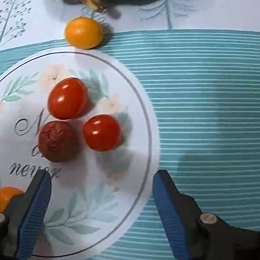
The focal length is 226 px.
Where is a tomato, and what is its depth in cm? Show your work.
Position in the image: (67, 97)
Opposite edges: (46, 104), (88, 94)
Size in pixels = √((88 - 46)² + (104 - 94)²) = 43 px
Actual size ≈ 3.5 cm
Distance from the camera = focal length · actual size / size in pixels = 226 · 3.5 / 43 = 18.4 cm
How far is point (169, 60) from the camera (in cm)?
18.5
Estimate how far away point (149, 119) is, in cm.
17.2
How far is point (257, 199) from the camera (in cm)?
12.7
